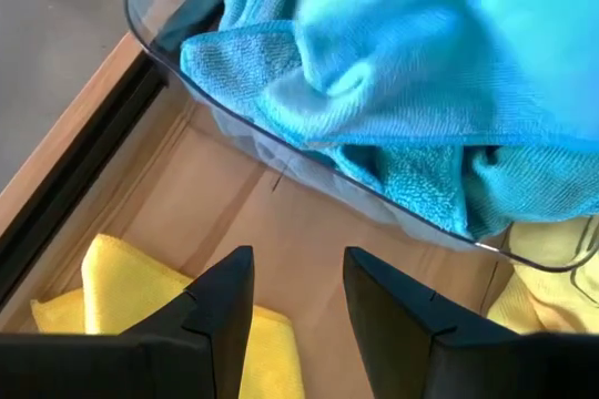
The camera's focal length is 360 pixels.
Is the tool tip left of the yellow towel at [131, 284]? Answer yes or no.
no
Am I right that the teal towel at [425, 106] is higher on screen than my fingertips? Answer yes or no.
yes
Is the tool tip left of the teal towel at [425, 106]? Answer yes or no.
yes
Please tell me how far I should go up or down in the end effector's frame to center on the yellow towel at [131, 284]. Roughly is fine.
down 0.07 m
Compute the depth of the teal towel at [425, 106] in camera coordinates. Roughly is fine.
around 0.16 m
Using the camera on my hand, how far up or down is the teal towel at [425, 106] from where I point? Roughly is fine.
up 0.04 m
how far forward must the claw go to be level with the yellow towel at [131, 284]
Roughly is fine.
around 0.09 m
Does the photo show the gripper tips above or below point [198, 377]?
above
